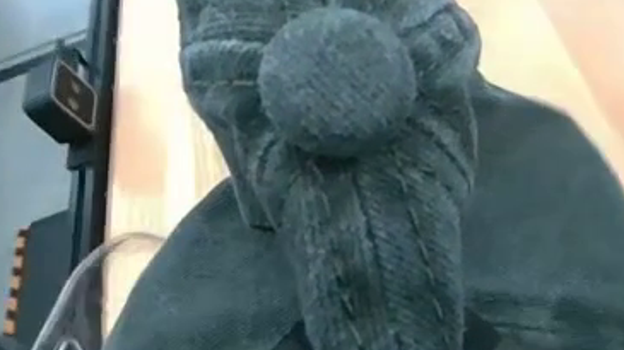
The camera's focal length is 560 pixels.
Measure the straight-line distance from point (72,181) to the top button @ (332,60). Roughly is fine.
42 cm
Is the camera more than 10 cm away from the top button @ (332,60)?
No
Which has the larger depth value, point (47,93) or point (17,128)?
Point (17,128)
What's the 3D distance point (281,157) to point (448,70)? Roughly is fine.
2 cm
is point (72,181) further away than 20 cm from cam
Yes
